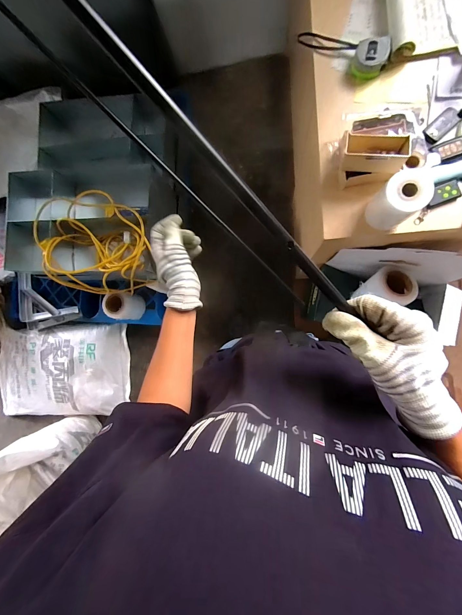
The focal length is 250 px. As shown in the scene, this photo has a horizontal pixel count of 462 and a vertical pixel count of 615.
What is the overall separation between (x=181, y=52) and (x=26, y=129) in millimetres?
805

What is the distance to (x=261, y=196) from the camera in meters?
1.261

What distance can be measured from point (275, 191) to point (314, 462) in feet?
4.220

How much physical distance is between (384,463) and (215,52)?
1720 millimetres

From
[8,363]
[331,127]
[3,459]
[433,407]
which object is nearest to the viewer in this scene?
[433,407]

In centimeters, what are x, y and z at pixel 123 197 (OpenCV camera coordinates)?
(-50.1, -51.4, 117.2)

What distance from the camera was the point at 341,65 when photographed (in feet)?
1.774

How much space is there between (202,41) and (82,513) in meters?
1.723

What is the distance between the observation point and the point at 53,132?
1.056m

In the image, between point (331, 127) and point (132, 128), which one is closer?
point (331, 127)

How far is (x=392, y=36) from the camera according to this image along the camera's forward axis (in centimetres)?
50.2

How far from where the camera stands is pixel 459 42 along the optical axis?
49.8 cm

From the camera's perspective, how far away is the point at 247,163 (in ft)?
4.040

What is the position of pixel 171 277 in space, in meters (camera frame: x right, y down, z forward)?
(-0.084, -0.043, 0.360)

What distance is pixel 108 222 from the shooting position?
1.014m

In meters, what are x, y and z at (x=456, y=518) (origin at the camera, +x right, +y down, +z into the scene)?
(0.135, 0.126, 0.154)

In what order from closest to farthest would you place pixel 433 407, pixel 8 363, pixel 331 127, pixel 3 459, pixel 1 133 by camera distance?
pixel 433 407
pixel 331 127
pixel 3 459
pixel 1 133
pixel 8 363

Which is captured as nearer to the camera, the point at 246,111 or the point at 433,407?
the point at 433,407

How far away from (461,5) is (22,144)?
1.563m

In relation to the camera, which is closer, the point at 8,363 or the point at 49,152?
the point at 49,152

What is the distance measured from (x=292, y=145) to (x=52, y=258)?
3.671 feet

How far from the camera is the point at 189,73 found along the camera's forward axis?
1.274 metres

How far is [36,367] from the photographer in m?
1.244
